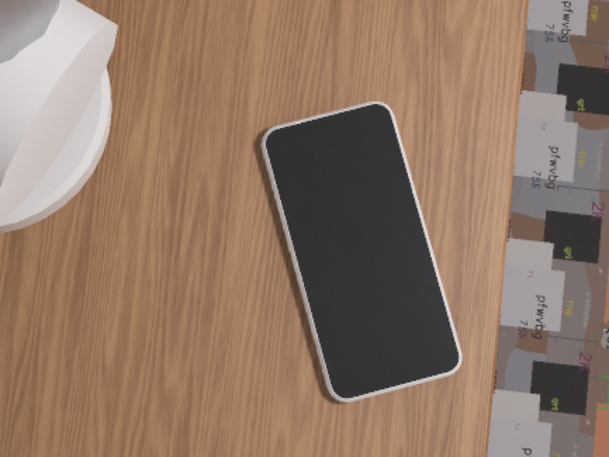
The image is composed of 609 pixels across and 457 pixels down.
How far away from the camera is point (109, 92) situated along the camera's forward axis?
27.49 inches

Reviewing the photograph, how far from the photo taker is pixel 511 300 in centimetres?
145.2

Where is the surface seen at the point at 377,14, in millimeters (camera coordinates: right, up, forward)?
(40, 118, 750)

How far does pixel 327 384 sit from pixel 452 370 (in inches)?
2.64

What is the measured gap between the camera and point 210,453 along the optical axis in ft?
2.34

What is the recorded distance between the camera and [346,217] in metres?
0.73

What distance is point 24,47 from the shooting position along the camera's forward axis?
56.2 cm

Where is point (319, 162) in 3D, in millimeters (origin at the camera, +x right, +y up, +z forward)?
(8, 36, 729)

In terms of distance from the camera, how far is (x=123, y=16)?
0.73 meters

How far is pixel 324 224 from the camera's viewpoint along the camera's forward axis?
0.72m

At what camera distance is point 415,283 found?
72.6cm

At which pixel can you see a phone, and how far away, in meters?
(360, 252), 0.725 meters
